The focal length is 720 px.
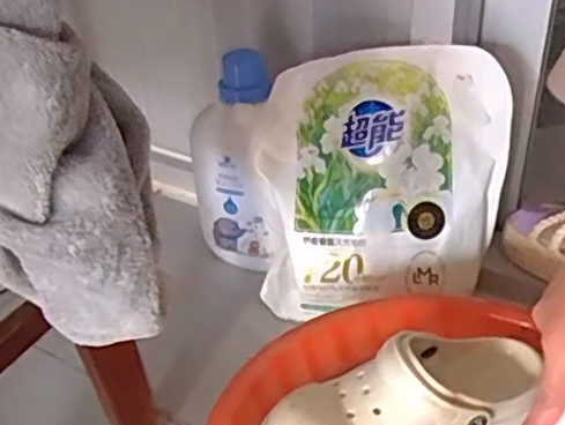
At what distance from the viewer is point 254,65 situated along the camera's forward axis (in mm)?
809

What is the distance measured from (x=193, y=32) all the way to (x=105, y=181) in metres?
0.71

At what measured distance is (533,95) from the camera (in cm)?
80.2

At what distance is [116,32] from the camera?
3.122 ft

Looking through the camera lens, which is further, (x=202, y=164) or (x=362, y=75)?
(x=202, y=164)

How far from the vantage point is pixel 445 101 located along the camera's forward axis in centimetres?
74.5

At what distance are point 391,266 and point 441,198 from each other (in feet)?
0.30

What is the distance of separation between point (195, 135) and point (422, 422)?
446 mm

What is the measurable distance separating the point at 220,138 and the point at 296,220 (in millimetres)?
131

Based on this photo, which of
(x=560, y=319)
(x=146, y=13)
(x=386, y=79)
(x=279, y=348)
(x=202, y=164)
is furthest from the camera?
(x=146, y=13)

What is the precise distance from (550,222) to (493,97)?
175 mm

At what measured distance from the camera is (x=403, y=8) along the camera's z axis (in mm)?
771

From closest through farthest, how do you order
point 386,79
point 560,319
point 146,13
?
1. point 560,319
2. point 386,79
3. point 146,13

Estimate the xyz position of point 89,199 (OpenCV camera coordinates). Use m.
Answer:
(-0.095, -0.007, 0.349)

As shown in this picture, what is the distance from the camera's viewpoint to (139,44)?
0.98 meters

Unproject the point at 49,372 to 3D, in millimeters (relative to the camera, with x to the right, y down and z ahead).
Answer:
(-254, 174, 773)

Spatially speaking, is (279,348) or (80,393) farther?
(80,393)

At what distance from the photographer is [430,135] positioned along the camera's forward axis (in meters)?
0.75

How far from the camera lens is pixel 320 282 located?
30.91 inches

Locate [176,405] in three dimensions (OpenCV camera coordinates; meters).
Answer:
(-0.113, 0.206, 0.759)

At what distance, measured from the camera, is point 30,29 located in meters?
0.32

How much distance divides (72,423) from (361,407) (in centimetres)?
34.3
